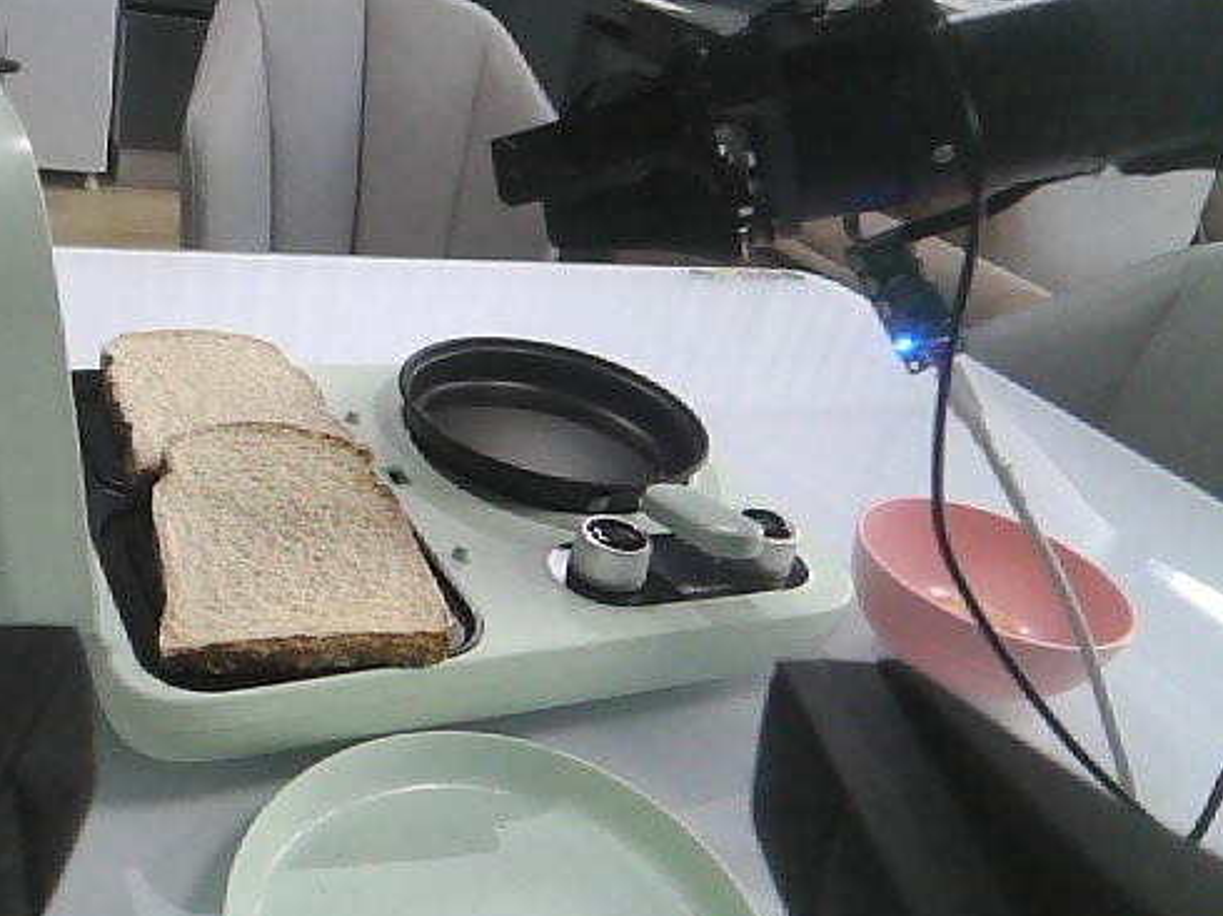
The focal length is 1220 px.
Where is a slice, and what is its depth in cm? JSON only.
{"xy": [295, 570], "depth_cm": 46.6}
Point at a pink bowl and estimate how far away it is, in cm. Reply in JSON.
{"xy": [917, 612], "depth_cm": 57.5}
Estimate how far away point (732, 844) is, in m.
0.49
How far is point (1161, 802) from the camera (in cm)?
55.8
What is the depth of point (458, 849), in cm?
44.9
